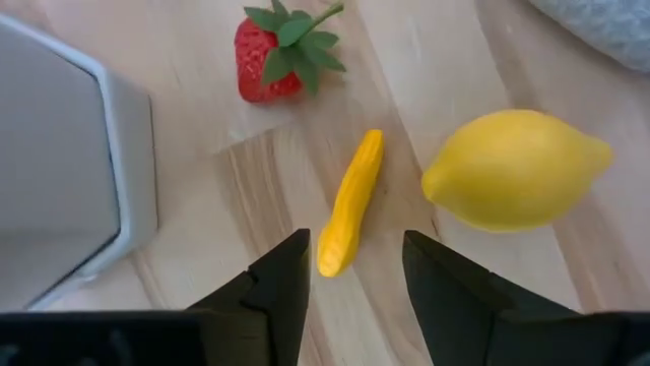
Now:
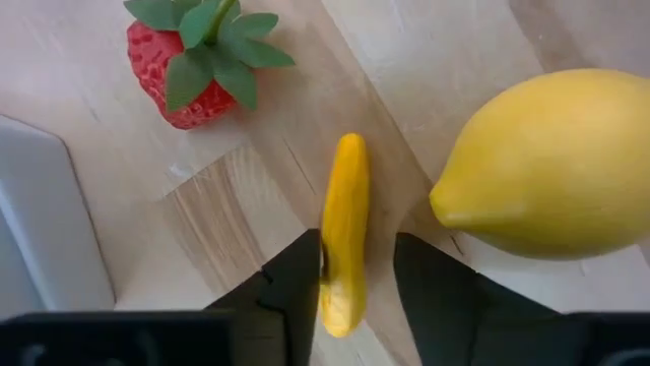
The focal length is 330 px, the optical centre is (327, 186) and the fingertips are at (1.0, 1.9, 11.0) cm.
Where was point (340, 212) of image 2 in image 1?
[355, 183]
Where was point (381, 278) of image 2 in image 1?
[370, 237]
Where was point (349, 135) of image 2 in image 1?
[375, 130]
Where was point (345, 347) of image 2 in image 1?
[334, 289]
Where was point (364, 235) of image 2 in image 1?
[367, 204]
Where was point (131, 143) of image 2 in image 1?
[202, 106]
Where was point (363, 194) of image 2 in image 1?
[374, 173]
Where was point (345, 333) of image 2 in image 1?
[335, 274]
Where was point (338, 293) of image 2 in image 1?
[337, 239]
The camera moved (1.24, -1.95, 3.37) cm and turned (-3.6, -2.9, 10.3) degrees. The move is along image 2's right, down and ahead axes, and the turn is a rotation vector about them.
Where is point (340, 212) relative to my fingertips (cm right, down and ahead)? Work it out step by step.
Match in image 1: (355, 183)
Lens distortion: small
Without the rotation = (355, 183) rotated by (3.6, 2.9, -10.3) degrees = (369, 156)
Disparity in y = 156 − 212 = -56 px
Pixels from centre = 156 − 186 = -30 px
Depth = (focal length × move down − pixels from centre × move ahead) ÷ disparity = (330 × (-1.95) − (-30) × 3.37) ÷ (-56) = (-643.5 − (-101.1)) ÷ (-56) = -542.4 ÷ (-56) = 9.7 cm
Right of the camera = (x − centre x) × depth ÷ focal length = (340 − 327) × 9.7 ÷ 330 = 0.4 cm
Down from the camera = (y − centre y) × depth ÷ focal length = (212 − 186) × 9.7 ÷ 330 = 0.8 cm
From the fingertips = (right, down, depth) − fingertips = (0.4, 0.8, 9.7) − (1.0, 1.9, 11.0) = (-0.6, -1.1, -1.3) cm
Would closing now pinch that exact spot? maybe
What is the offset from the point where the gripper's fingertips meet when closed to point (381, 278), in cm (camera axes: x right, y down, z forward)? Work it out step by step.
Match in image 1: (370, 237)
Lens distortion: small
Without the rotation = (370, 237) rotated by (3.6, 2.9, -10.3) degrees = (393, 206)
Disparity in y = 206 − 278 = -72 px
Pixels from centre = 206 − 186 = 20 px
Depth = (focal length × move down − pixels from centre × move ahead) ÷ disparity = (330 × (-1.95) − 20 × 3.37) ÷ (-72) = (-643.5 − 67.4) ÷ (-72) = -710.9 ÷ (-72) = 9.9 cm
Right of the camera = (x − centre x) × depth ÷ focal length = (381 − 327) × 9.9 ÷ 330 = 1.6 cm
Down from the camera = (y − centre y) × depth ÷ focal length = (278 − 186) × 9.9 ÷ 330 = 2.8 cm
From the fingertips = (right, down, depth) − fingertips = (1.6, 2.8, 9.9) − (1.0, 1.9, 11.0) = (0.6, 0.9, -1.1) cm
Would closing now pinch that exact spot? yes
